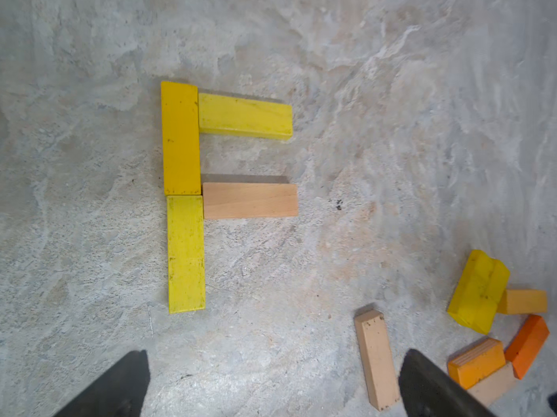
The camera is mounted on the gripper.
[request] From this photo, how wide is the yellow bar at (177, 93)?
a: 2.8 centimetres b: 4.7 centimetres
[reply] a
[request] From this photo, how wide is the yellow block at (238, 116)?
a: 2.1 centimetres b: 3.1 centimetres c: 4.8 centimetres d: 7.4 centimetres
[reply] b
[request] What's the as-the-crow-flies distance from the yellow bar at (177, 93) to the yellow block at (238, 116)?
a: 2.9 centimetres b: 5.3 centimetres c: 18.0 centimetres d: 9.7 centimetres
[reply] b
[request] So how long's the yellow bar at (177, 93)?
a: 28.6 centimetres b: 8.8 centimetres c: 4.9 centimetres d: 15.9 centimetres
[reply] b
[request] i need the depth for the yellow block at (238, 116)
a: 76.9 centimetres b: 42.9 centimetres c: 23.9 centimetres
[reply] c
